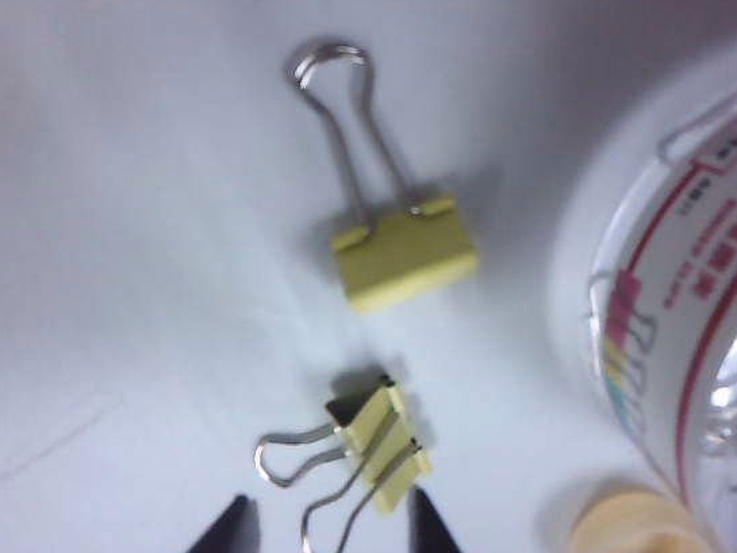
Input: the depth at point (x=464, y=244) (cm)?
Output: It's 11.5 cm away.
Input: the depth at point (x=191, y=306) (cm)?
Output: It's 12.6 cm away.
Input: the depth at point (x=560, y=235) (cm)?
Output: It's 12.8 cm away.
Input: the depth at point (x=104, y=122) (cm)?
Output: It's 11.1 cm away.
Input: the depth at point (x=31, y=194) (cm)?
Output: It's 11.5 cm away.
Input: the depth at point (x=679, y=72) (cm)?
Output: It's 11.7 cm away.
